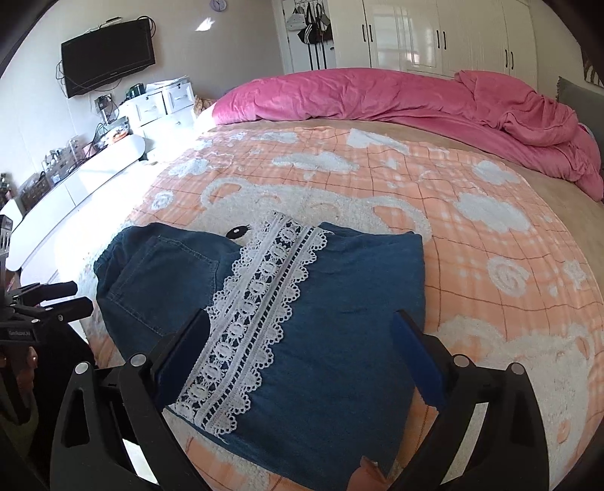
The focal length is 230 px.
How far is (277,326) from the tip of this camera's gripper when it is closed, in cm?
4.7

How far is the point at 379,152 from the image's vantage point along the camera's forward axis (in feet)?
1.363

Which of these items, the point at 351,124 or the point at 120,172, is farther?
the point at 120,172

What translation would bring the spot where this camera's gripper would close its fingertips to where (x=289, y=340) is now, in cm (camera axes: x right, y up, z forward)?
(-0.9, -3.0, 2.9)

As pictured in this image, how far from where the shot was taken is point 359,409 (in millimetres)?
116

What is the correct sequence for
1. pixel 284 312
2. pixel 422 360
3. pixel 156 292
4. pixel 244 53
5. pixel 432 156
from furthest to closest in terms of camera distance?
pixel 244 53
pixel 432 156
pixel 156 292
pixel 284 312
pixel 422 360

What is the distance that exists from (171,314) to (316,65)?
138.88 inches

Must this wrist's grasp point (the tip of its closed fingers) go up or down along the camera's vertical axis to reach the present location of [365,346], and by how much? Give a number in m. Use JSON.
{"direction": "down", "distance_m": 0.032}

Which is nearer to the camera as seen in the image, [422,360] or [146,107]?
[422,360]

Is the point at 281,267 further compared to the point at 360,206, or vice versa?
the point at 360,206

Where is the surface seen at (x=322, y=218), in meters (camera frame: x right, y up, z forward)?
(0.029, 0.038, 0.296)

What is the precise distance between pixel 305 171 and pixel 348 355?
33.4 centimetres

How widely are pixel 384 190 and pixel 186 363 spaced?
0.330 metres

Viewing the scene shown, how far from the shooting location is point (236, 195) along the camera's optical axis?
14.51 inches

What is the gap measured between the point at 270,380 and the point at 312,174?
13.15 inches

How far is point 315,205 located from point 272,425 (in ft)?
0.885

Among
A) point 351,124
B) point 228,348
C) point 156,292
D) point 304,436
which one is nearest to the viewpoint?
point 304,436

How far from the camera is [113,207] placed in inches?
17.29

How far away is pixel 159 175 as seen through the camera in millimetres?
513

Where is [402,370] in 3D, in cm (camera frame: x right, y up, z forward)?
(7.0, -8.3, 13.1)

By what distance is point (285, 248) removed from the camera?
0.686ft

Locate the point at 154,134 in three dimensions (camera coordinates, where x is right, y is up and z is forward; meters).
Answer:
(-0.987, 0.772, 1.198)

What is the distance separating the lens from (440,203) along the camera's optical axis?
0.283 m

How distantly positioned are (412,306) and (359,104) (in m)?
0.737

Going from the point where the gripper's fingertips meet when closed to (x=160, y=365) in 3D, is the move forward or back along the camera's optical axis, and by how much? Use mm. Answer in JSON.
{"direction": "back", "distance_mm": 67}

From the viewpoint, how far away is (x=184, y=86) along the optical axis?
1.237 m

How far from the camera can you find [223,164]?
0.481m
